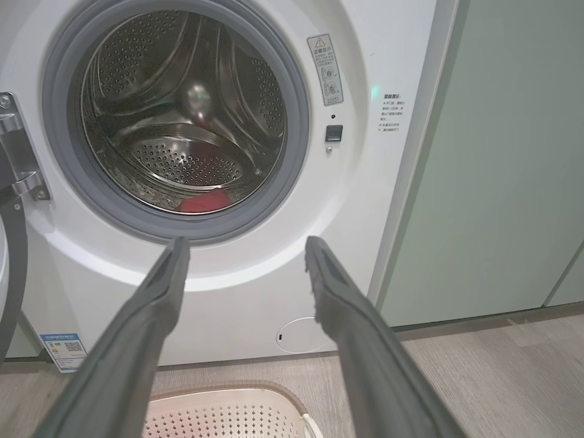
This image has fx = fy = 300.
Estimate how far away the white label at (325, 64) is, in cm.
34.8
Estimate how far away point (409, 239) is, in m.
0.495
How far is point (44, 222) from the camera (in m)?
0.425
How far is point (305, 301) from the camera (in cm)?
54.0
